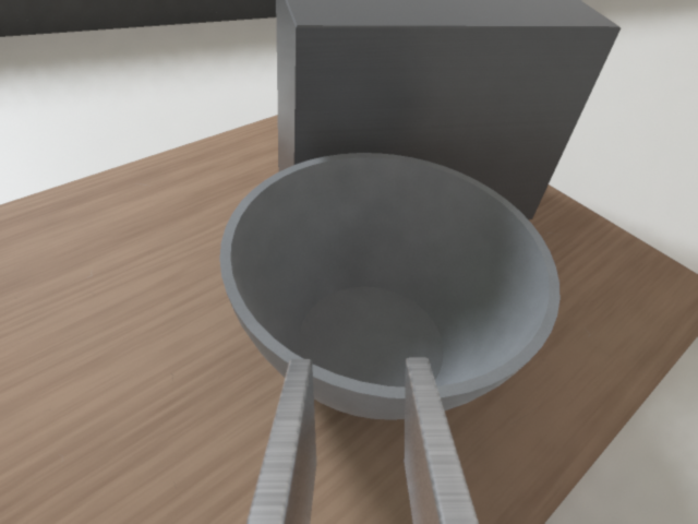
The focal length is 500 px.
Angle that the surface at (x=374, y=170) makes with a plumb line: 10°
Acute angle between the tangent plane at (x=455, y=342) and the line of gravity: 31°
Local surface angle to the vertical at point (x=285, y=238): 23°
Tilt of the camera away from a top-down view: 45°
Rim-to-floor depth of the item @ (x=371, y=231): 7.1 cm
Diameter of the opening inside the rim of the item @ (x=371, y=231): 13.9 cm
